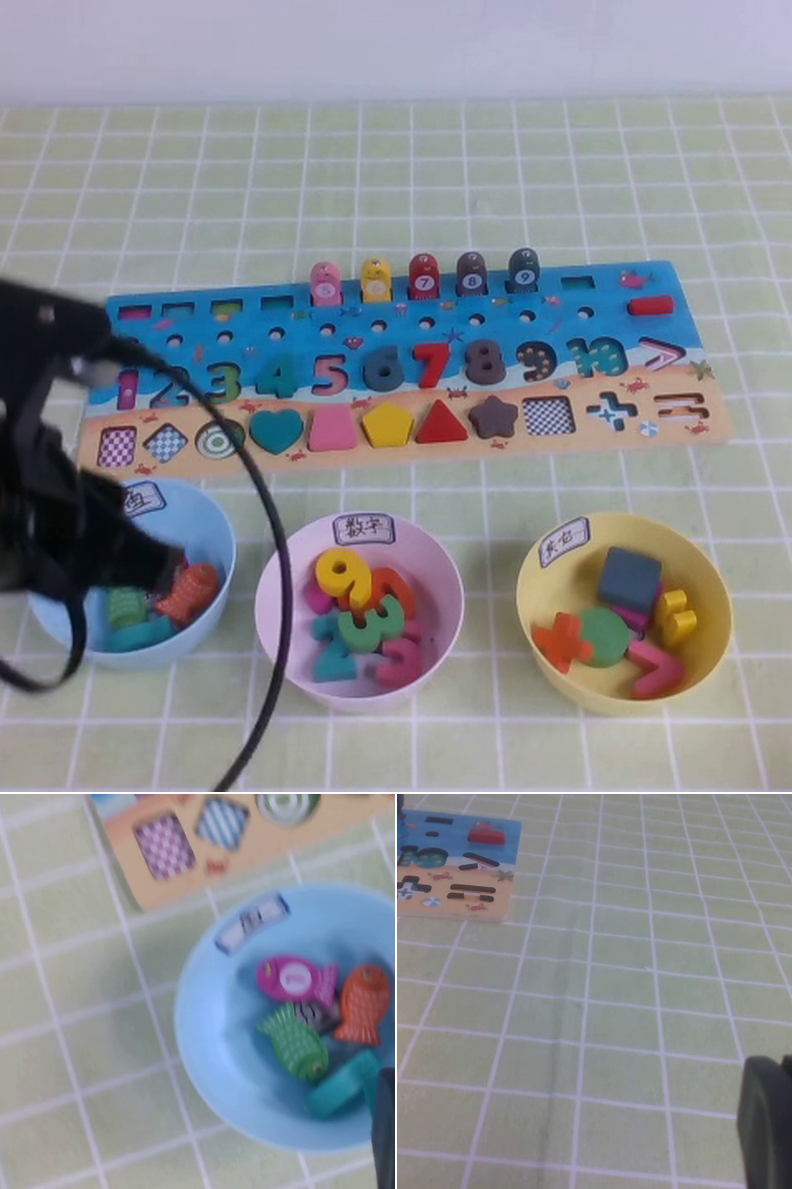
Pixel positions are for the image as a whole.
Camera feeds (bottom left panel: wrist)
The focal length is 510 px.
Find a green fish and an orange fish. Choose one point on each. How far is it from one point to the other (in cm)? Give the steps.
Green fish: at (296, 1043), depth ≈ 24.1 cm
Orange fish: at (363, 1004), depth ≈ 24.4 cm
Difference across the image ≈ 3.7 cm
Depth difference = 24.4 − 24.1 = 0.3 cm
Distance = √(difference across the image² + depth difference²) = √(3.7² + 0.3²) = 3.7 cm
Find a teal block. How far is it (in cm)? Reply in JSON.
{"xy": [342, 1084], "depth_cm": 23.1}
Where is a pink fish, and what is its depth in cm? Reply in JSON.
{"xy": [296, 979], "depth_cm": 24.7}
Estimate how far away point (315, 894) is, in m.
0.228
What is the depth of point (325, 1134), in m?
0.219
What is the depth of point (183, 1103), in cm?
25.3
